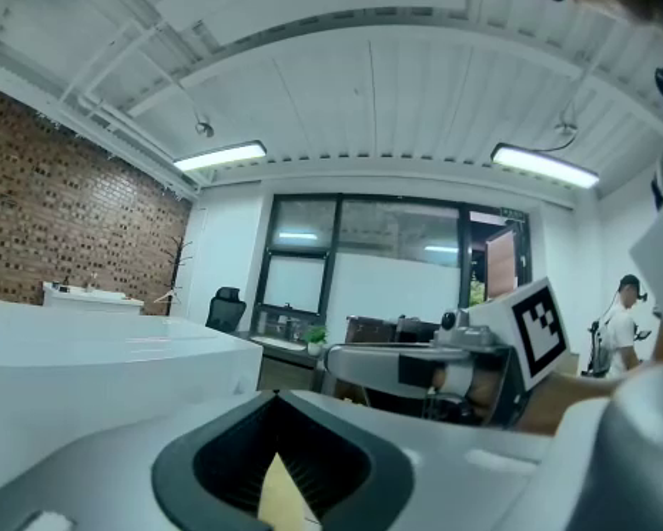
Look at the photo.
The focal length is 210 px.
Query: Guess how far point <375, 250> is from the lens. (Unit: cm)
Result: 270.3 centimeters
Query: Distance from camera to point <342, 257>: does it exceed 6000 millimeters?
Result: Nope
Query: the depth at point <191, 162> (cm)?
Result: 196.7 centimeters
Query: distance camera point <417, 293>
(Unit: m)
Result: 2.522 meters
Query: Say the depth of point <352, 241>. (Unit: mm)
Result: 2765 millimeters
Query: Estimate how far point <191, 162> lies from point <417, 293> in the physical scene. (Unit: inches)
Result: 116.8 inches
